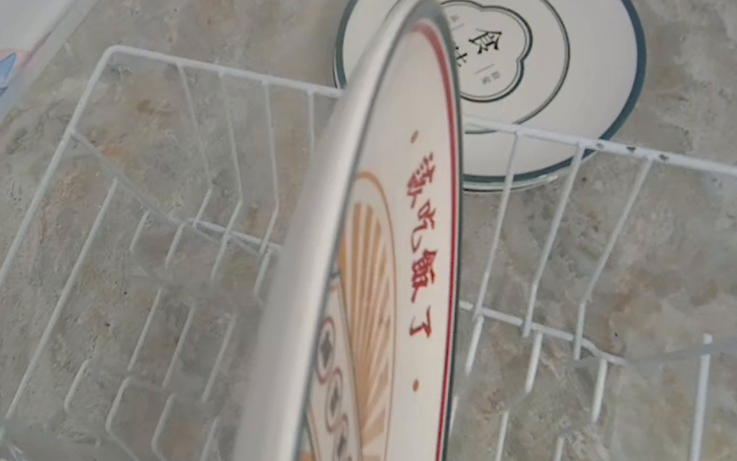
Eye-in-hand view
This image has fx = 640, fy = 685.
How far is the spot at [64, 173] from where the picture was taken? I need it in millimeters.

449

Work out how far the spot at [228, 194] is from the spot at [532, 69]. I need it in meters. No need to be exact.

0.21

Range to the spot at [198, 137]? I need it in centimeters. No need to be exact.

45

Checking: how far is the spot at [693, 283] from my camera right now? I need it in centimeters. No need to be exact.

41

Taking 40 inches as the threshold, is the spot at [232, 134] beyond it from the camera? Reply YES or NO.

NO

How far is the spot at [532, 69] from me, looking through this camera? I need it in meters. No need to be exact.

0.44

